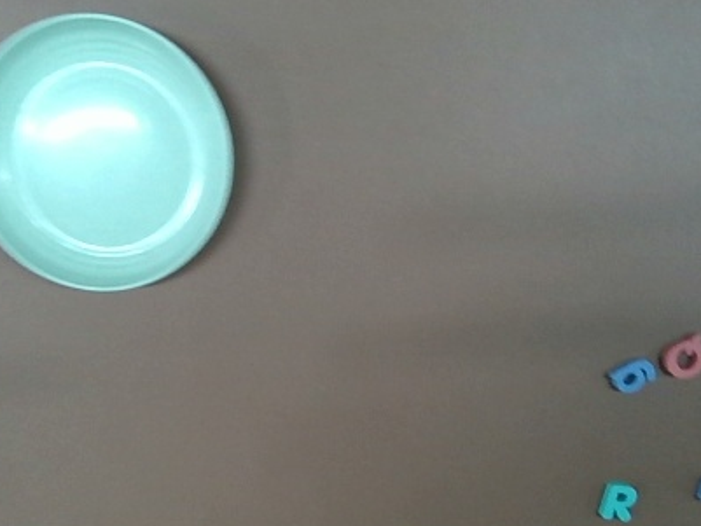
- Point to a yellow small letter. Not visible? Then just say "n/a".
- n/a
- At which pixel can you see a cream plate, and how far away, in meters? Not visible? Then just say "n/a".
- n/a
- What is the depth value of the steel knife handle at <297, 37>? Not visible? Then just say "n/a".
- n/a
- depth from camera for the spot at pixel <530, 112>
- Roughly 0.540 metres
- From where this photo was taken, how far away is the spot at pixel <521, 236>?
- Roughly 0.556 metres
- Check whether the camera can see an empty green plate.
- Yes
